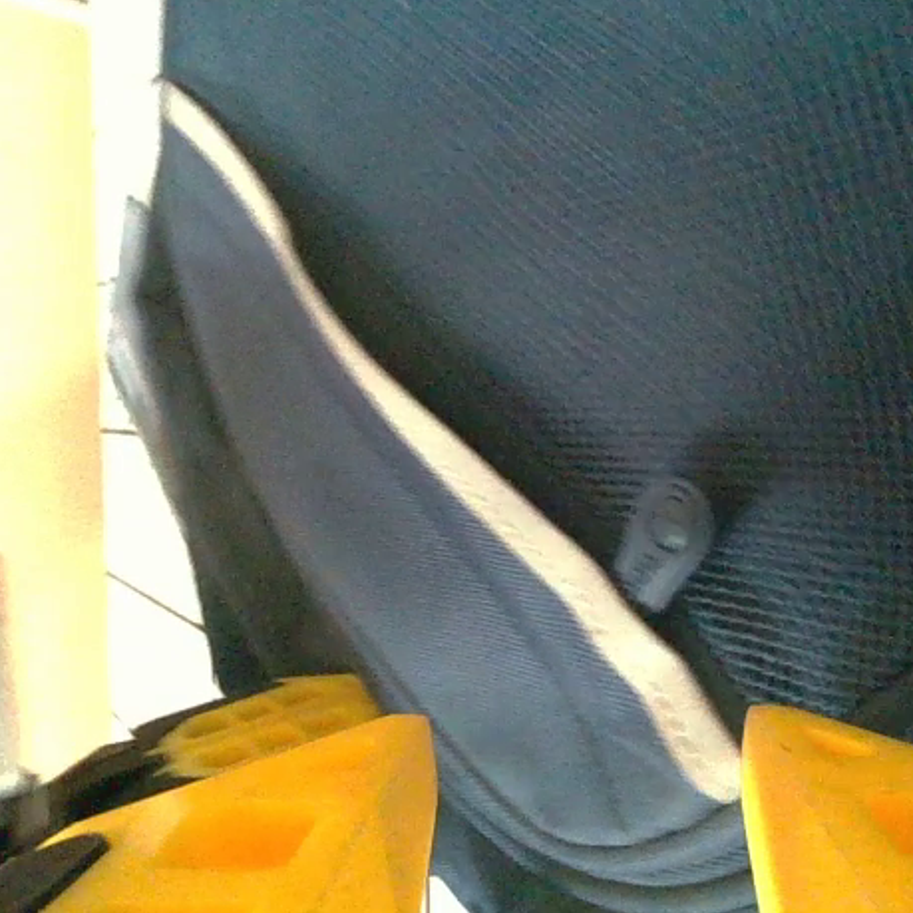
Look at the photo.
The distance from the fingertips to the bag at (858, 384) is 2 inches.
